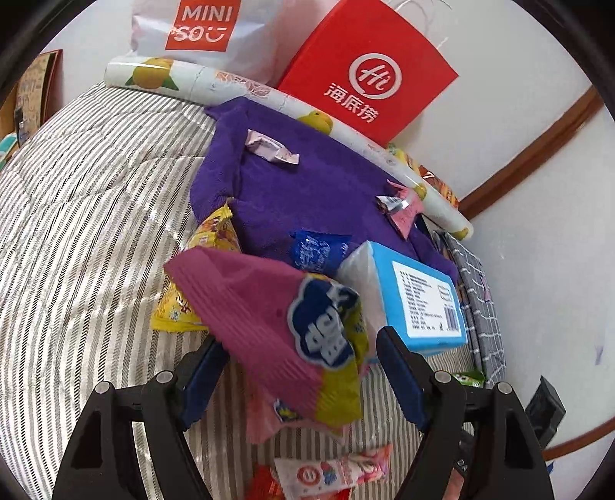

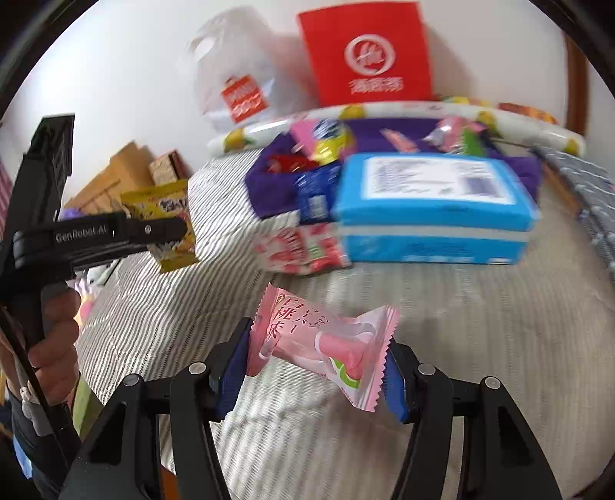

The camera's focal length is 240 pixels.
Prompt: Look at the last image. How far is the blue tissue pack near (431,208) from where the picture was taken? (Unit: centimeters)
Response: Maybe 13.1 centimeters.

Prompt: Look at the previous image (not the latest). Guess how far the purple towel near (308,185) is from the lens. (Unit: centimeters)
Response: Around 26.6 centimeters.

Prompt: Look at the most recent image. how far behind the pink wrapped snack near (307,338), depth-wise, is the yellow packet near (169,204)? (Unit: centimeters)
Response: The yellow packet near (169,204) sits 6.4 centimeters further back.

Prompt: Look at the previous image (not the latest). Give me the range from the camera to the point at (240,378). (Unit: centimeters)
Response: It's 13.3 centimeters away.

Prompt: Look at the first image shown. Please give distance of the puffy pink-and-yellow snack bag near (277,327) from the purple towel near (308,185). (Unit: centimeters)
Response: Somewhere around 22.3 centimeters.

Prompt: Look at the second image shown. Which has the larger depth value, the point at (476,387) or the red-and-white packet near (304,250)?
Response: The red-and-white packet near (304,250) sits farther back.

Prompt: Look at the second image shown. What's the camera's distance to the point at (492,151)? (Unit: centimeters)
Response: Estimated at 21.6 centimeters.

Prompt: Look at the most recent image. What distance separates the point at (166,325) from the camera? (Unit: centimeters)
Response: Roughly 17.3 centimeters from the viewpoint.

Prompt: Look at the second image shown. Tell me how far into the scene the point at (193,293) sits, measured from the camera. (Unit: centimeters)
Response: About 19.2 centimeters from the camera.

